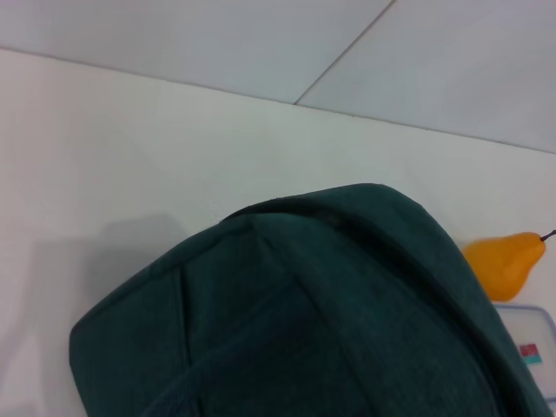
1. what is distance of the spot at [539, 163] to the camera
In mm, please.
Looks like 832mm.
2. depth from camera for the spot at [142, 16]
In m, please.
Depth: 0.382m.
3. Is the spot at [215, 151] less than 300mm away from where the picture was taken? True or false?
false
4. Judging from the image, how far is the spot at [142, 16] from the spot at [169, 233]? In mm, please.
About 157mm.
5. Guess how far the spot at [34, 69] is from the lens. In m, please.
I'd say 0.386m.
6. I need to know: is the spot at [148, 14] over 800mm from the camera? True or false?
false
